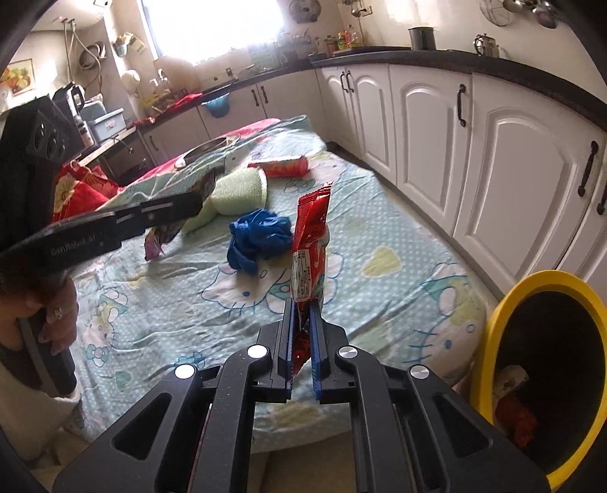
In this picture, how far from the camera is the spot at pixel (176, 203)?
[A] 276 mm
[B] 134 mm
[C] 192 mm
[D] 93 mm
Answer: B
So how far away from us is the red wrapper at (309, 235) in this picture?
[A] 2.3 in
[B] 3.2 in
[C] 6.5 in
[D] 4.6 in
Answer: D
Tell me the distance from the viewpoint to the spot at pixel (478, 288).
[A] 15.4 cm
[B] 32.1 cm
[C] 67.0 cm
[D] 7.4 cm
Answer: C
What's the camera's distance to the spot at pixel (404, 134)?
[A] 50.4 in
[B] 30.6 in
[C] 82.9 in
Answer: B
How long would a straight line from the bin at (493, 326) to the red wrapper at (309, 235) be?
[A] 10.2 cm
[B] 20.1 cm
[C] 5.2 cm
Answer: B
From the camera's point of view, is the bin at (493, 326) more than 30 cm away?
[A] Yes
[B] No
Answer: B
